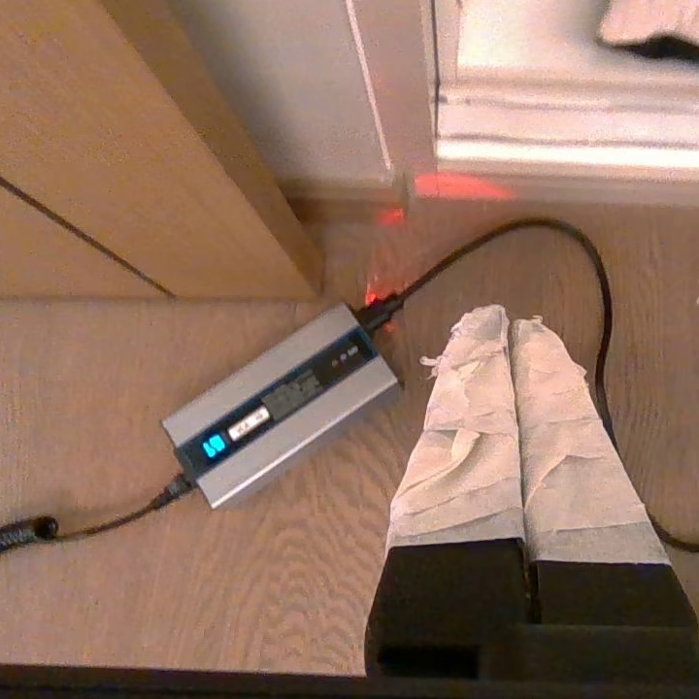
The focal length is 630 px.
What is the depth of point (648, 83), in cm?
64.0
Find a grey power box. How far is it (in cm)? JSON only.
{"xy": [249, 428], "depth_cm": 59.5}
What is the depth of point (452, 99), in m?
0.649
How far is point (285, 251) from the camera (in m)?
0.527
